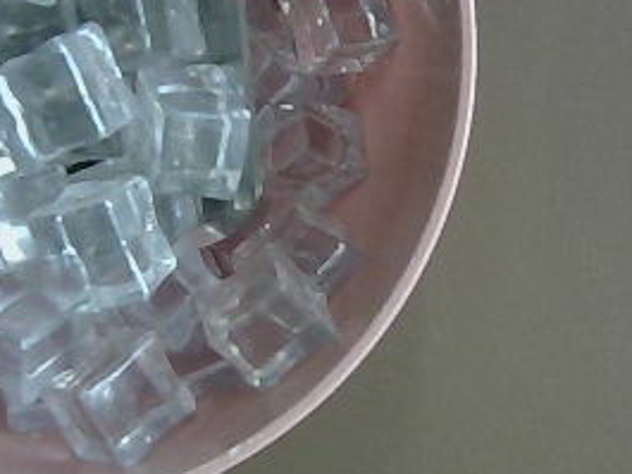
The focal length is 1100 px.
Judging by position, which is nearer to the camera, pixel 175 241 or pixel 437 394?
pixel 175 241

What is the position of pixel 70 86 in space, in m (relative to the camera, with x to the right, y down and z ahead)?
(-0.051, -0.031, 0.232)

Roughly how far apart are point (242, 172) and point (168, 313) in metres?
0.038

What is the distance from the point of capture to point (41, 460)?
0.847ft

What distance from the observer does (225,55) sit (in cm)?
24.7

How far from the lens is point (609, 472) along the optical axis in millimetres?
332

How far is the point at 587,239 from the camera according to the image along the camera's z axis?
33.2 centimetres

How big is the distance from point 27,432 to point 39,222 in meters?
0.058

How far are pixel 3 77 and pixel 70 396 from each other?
0.233ft

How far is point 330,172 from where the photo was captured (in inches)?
11.16

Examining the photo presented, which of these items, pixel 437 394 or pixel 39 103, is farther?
pixel 437 394

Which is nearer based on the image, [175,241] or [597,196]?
[175,241]

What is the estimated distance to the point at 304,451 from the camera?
1.075ft

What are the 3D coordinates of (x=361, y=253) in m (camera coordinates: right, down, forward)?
(0.011, 0.004, 0.264)

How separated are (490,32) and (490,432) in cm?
12.1

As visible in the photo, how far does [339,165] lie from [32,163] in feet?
0.263

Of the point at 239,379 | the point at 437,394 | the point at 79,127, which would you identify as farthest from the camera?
the point at 437,394

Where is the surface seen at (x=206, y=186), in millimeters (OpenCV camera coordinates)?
(-24, -11, 242)

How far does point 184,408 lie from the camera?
25.6cm

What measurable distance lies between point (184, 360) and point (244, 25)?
7.8 cm

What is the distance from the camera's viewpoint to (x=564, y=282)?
1.089 feet

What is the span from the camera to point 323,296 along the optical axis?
25.8 cm

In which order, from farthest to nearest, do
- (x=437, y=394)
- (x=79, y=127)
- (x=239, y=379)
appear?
(x=437, y=394) > (x=239, y=379) > (x=79, y=127)
